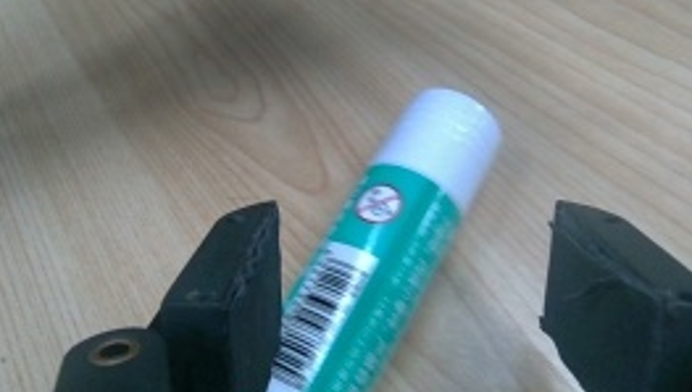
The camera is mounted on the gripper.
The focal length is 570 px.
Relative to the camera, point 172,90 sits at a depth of 19.2 centimetres.
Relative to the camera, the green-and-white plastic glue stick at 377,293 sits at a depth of 11.3 centimetres.
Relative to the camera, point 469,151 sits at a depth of 13.0 centimetres.
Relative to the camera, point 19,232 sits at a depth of 16.6 centimetres.
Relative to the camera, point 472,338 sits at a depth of 12.3 centimetres.
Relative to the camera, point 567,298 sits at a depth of 8.9 centimetres.
